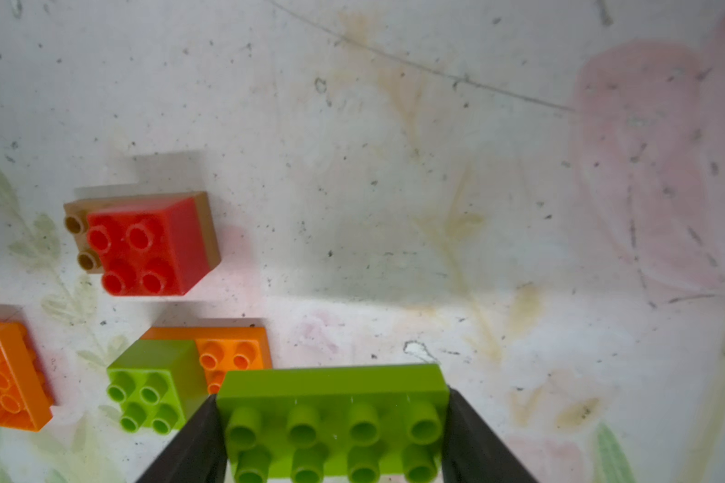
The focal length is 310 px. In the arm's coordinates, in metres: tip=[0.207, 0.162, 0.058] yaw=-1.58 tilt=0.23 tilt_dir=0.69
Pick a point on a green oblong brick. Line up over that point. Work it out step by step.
Green oblong brick: at (331, 433)
Where the gripper would land: (331, 409)
Error right in the picture ≈ 0.001 m
Error up in the picture ≈ 0.001 m
Picture right, in the arm's axes = (cos(yaw), sin(yaw)) = (cos(-1.58), sin(-1.58)) = (-0.009, -1.000)
Picture up, in the arm's axes = (-sin(yaw), cos(yaw)) = (1.000, -0.009)
Move = error right × picture right + error up × picture up = 0.001 × (-0.009, -1.000) + 0.001 × (1.000, -0.009) = (0.001, -0.001) m
Target = tip + move = (0.207, 0.162) + (0.001, -0.001) = (0.208, 0.161) m
Length of the move = √(0.001² + (-0.001)²) = 0.001 m
Lined up already (within 0.02 m)? 0.001 < 0.02, so yes
